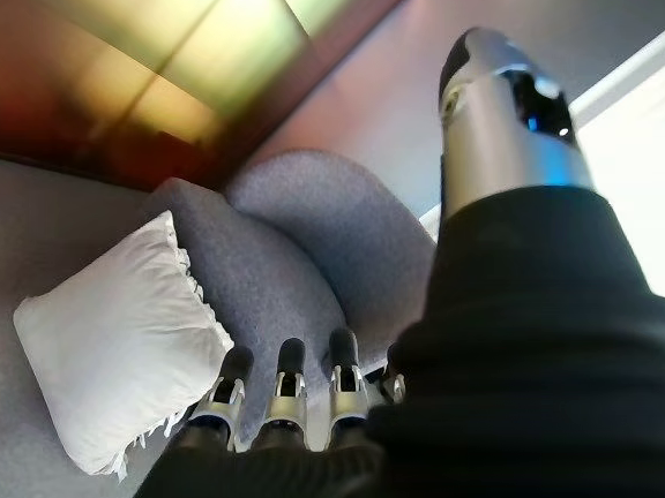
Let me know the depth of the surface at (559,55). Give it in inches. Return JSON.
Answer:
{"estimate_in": 51.8}
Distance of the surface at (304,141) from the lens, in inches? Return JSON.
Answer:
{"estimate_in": 63.9}
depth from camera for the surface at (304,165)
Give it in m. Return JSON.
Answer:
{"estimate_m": 1.099}
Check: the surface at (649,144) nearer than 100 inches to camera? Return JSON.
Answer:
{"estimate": true}
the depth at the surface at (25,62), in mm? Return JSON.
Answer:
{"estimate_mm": 855}
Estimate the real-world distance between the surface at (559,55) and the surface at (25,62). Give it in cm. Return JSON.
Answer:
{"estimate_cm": 162.9}
